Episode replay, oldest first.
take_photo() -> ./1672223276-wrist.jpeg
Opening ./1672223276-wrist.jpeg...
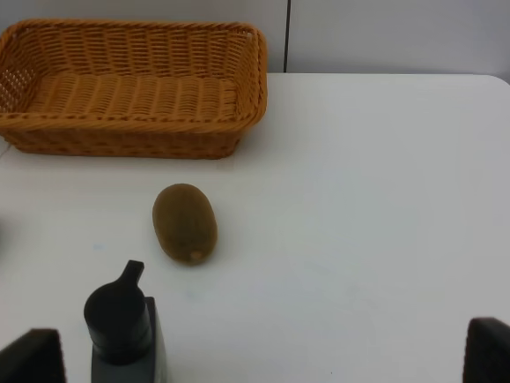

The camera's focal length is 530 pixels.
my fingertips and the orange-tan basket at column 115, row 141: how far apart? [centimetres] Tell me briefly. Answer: Around 44.6 centimeters to the orange-tan basket at column 115, row 141.
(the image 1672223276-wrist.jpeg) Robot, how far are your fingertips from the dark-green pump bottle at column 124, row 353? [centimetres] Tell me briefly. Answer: About 17.3 centimeters straight-line.
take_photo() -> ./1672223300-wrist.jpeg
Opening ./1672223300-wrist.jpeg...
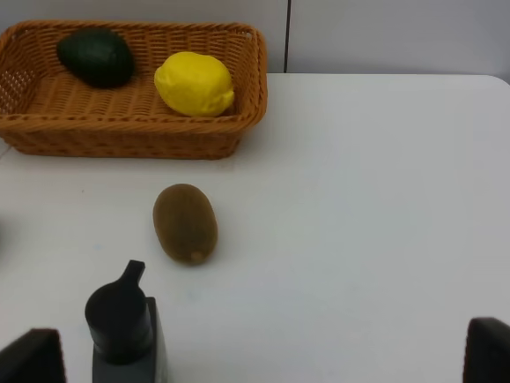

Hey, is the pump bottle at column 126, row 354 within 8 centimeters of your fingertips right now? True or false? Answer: False
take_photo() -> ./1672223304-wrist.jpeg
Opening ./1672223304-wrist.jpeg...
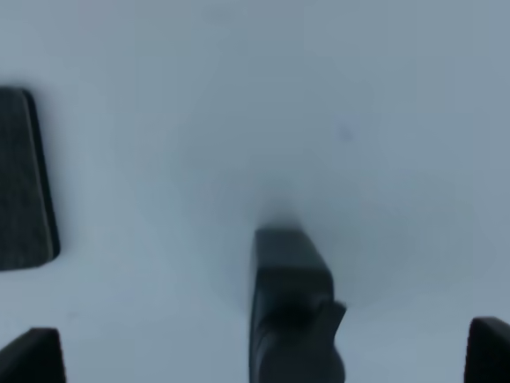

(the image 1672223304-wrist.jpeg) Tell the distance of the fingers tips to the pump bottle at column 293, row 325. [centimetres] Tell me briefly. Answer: Looks like 8.3 centimeters.
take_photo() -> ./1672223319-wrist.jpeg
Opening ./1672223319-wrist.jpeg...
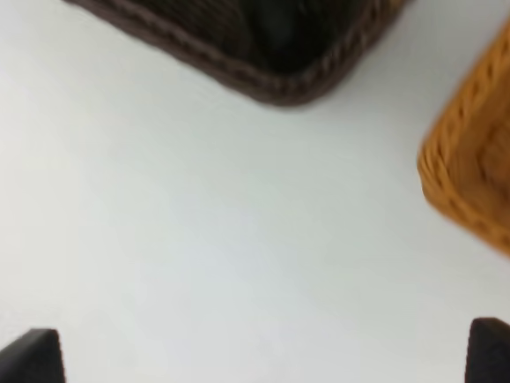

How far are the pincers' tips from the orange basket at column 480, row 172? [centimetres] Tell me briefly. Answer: The gap is 22.0 centimeters.
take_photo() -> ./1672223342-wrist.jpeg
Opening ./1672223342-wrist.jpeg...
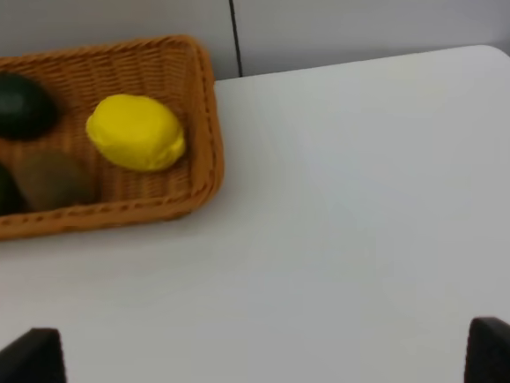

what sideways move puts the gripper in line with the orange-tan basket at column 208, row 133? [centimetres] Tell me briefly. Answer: 3.4 centimeters left.
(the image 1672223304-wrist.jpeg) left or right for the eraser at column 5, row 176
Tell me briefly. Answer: Going by the photo, left.
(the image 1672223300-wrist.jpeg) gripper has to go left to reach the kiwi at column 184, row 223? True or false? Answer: True
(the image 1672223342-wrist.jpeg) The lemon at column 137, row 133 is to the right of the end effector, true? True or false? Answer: False
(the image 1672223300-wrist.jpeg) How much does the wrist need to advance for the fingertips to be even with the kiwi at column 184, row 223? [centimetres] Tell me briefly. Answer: Approx. 31.0 centimeters.
